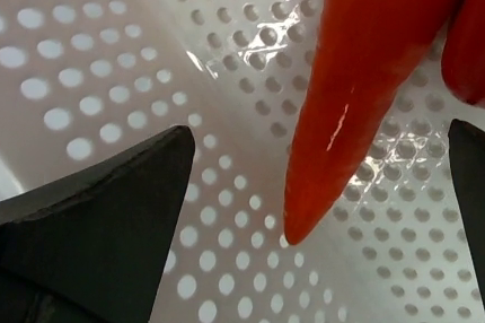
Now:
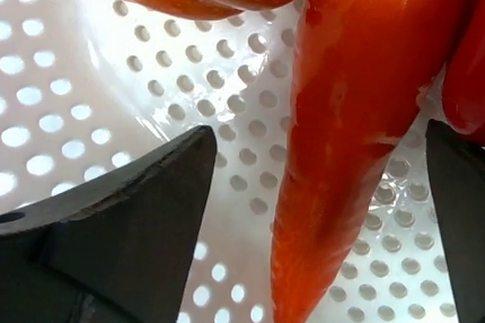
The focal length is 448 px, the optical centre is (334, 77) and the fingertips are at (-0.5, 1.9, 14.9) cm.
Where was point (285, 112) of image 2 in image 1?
[310, 46]
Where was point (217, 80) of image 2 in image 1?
[252, 14]
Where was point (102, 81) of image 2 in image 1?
[152, 6]
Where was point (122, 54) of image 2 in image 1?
out of view
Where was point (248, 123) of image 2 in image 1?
[276, 55]
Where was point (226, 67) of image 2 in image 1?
[261, 2]
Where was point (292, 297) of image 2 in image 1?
[303, 206]
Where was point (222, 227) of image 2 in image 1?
[245, 144]
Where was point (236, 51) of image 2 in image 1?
out of view
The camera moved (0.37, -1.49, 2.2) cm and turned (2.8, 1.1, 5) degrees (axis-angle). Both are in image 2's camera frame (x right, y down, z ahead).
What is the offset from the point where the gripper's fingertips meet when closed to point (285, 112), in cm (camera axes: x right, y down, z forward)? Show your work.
Same point in image 1: (310, 46)
Lens distortion: small
Without the rotation = (310, 46) rotated by (-2.8, -1.1, -5) degrees = (300, 70)
Shift in y = 70 - 112 = -42 px
Pixels from centre = 70 - 77 = -7 px
Depth = (focal length * move down - pixels from centre * move ahead) / shift = (448 * (-1.49) - (-7) * 2.2) / (-42) = (-667.52 - (-15.4)) / (-42) = -652.12 / (-42) = 15.5 cm
Right of the camera = (x - centre x) * depth / focal length = (285 - 334) * 15.5 / 448 = -1.7 cm
Down from the camera = (y - centre y) * depth / focal length = (112 - 77) * 15.5 / 448 = 1.2 cm
Offset = (right, down, depth) - fingertips = (-1.7, 1.2, 15.5) - (-0.5, 1.9, 14.9) = (-1.2, -0.7, 0.6) cm
Between the fingers? maybe
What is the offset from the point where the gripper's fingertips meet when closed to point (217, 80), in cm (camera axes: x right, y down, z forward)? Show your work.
Same point in image 1: (252, 14)
Lens distortion: small
Without the rotation = (252, 14) rotated by (-2.8, -1.1, -5) degrees = (239, 44)
Shift in y = 44 - 80 = -36 px
Pixels from centre = 44 - 77 = -33 px
Depth = (focal length * move down - pixels from centre * move ahead) / shift = (448 * (-1.49) - (-33) * 2.2) / (-36) = (-667.52 - (-72.6)) / (-36) = -594.92 / (-36) = 16.5 cm
Right of the camera = (x - centre x) * depth / focal length = (217 - 334) * 16.5 / 448 = -4.3 cm
Down from the camera = (y - centre y) * depth / focal length = (80 - 77) * 16.5 / 448 = 0.1 cm
Offset = (right, down, depth) - fingertips = (-4.3, 0.1, 16.5) - (-0.5, 1.9, 14.9) = (-3.8, -1.8, 1.6) cm
Between the fingers? no
